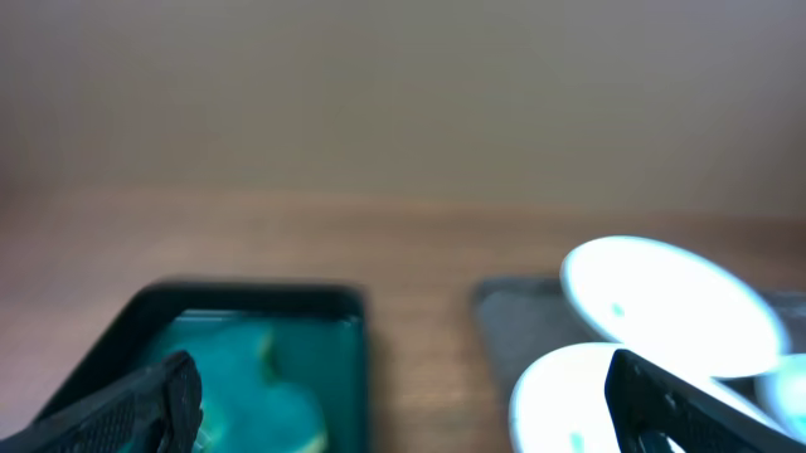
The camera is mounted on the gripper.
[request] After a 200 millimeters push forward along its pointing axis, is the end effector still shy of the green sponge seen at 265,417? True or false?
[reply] False
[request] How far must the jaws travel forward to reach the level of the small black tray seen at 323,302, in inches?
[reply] 8.6 inches
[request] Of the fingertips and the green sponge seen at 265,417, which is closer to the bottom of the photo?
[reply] The green sponge seen at 265,417
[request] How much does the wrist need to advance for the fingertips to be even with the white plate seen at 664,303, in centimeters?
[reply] 28.1 centimeters
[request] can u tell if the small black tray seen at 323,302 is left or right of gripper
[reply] Left
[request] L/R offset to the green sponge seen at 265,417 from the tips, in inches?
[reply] 3.5 inches left
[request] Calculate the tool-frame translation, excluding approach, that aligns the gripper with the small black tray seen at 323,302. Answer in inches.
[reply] 2.8 inches left / 5.5 inches down
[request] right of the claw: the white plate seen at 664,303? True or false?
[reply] True
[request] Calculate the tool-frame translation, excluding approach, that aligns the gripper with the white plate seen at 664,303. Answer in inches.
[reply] 10.8 inches right / 7.5 inches down
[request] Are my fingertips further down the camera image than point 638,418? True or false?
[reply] False
